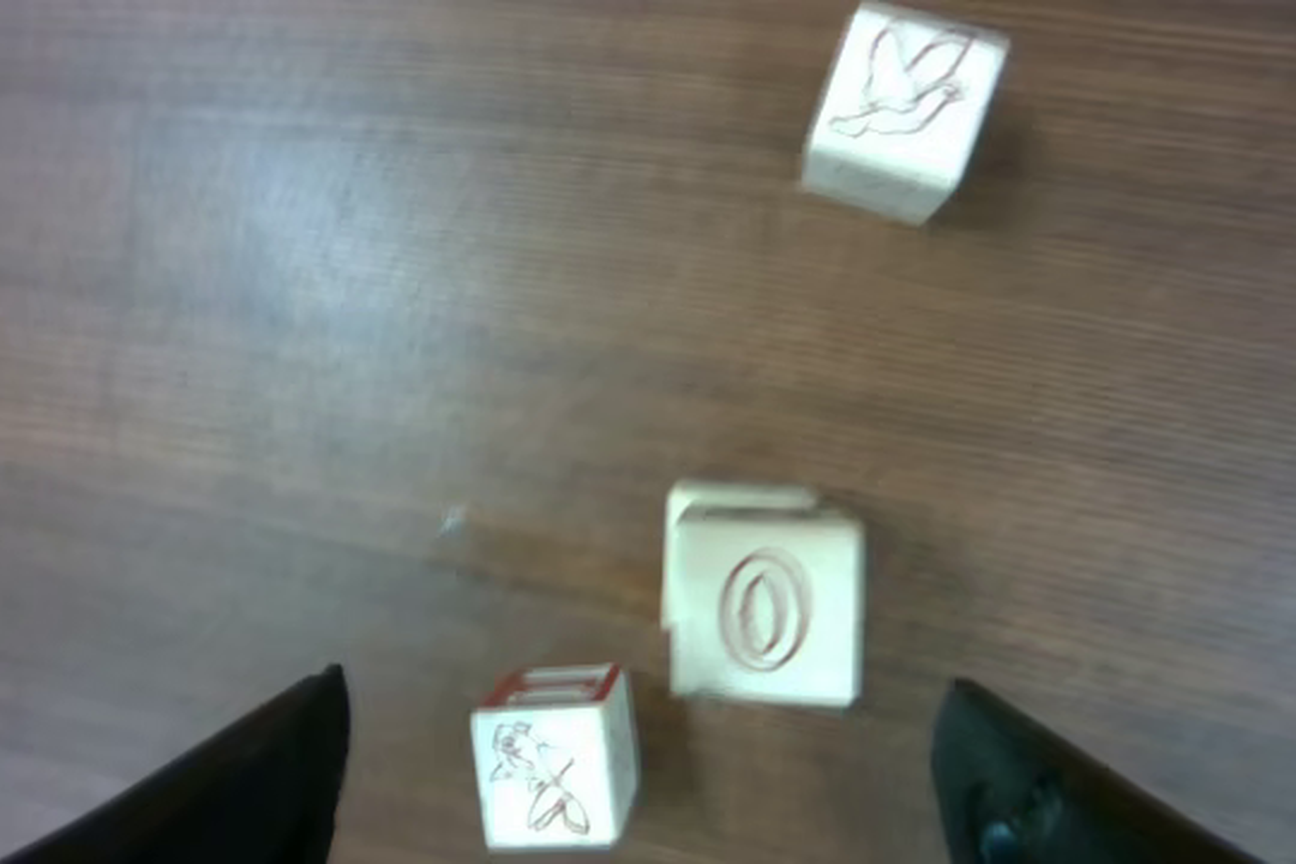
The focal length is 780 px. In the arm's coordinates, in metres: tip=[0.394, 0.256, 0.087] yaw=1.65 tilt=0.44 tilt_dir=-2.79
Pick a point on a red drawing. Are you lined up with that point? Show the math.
Red drawing: pixel (769, 601)
Going straight down, the gripper lands at: (668, 631)
Error right in the image ~ 0.017 m
Error up in the image ~ 0.006 m
Image right, in the arm's axes = (cos(yaw), sin(yaw)) = (cos(1.65), sin(1.65)) = (-0.079, 0.997)
Image up, in the arm's axes = (-sin(yaw), cos(yaw)) = (-0.997, -0.079)
Move = error right * image right + error up * image up = 0.017 * (-0.079, 0.997) + 0.006 * (-0.997, -0.079) = (-0.007, 0.016) m
New position = tip + move = (0.394, 0.256) + (-0.007, 0.016) = (0.387, 0.272) m
Distance to move = sqrt((-0.007)**2 + 0.016**2) = 0.017 m
Lined up (within 0.02 m)? 0.017 < 0.02, so yes
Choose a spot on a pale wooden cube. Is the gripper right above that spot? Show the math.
Pale wooden cube: pixel (918, 61)
Going straight down, the gripper lands at: (668, 631)
Error right in the image ~ 0.046 m
Error up in the image ~ 0.108 m
Image right, in the arm's axes = (cos(yaw), sin(yaw)) = (cos(1.65), sin(1.65)) = (-0.079, 0.997)
Image up, in the arm's axes = (-sin(yaw), cos(yaw)) = (-0.997, -0.079)
Move = error right * image right + error up * image up = 0.046 * (-0.079, 0.997) + 0.108 * (-0.997, -0.079) = (-0.111, 0.037) m
New position = tip + move = (0.394, 0.256) + (-0.111, 0.037) = (0.283, 0.293) m
Distance to move = sqrt((-0.111)**2 + 0.037**2) = 0.117 m
Lined up (within 0.02 m)? 0.117 >= 0.02, so no
